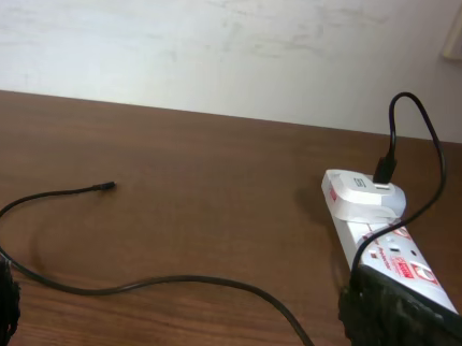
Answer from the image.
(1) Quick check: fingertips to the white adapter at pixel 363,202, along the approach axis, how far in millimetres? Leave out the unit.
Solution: 215
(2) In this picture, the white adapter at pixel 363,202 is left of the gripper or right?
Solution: right
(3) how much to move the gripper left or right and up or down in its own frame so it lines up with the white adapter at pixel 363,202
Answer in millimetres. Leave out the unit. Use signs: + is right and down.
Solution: [173, 113]
